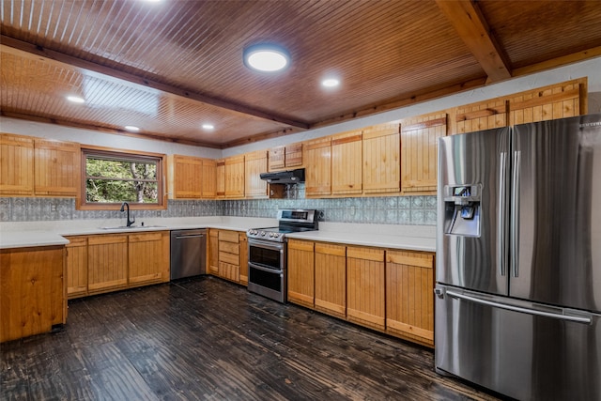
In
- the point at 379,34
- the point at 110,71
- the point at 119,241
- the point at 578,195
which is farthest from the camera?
the point at 119,241

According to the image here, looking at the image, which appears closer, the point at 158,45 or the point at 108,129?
the point at 158,45

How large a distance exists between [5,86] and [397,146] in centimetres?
411

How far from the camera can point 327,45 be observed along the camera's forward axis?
2.26 metres

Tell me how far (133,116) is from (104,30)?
224 centimetres

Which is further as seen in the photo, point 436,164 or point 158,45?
point 436,164

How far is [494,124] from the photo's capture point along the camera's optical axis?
98.7 inches

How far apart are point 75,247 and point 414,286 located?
4.18m

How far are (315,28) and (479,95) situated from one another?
1871mm

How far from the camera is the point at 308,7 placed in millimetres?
1825

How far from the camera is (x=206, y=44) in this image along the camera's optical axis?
2240 mm

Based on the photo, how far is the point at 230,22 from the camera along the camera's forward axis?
77.4 inches

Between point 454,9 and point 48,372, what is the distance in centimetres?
377

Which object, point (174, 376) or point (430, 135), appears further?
point (430, 135)

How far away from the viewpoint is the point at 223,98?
134 inches

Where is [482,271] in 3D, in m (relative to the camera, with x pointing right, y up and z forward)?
(1.27, -0.50, 2.06)

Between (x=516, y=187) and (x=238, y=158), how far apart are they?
4.27 metres

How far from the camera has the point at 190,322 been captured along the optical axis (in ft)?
10.5

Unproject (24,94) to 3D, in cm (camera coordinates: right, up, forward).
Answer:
(-303, 117, 323)

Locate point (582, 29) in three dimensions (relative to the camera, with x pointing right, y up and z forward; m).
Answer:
(1.99, 1.21, 2.08)

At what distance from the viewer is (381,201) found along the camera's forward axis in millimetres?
3629

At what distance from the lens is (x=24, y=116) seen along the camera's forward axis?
397cm

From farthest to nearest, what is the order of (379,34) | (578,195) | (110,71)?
1. (110,71)
2. (379,34)
3. (578,195)
